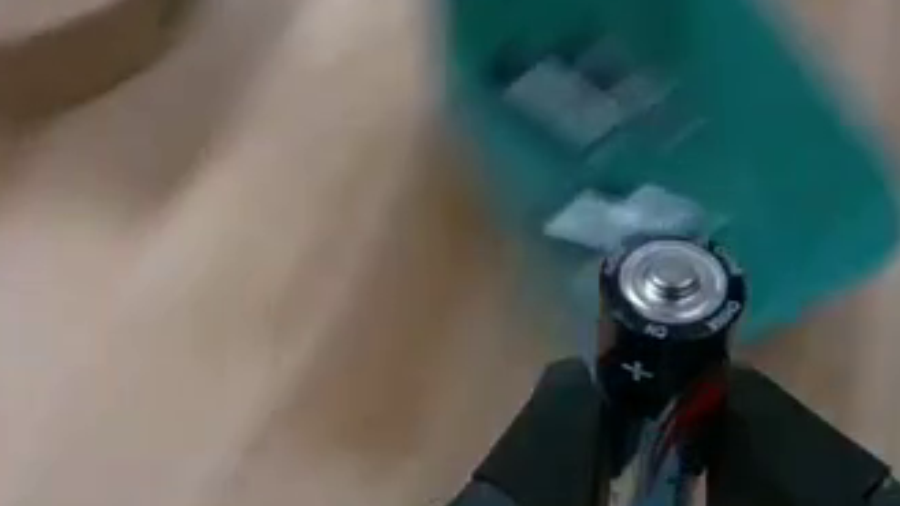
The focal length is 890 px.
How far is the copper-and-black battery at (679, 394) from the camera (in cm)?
9.4
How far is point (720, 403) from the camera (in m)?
0.093
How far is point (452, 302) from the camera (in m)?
0.272
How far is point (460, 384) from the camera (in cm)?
25.9
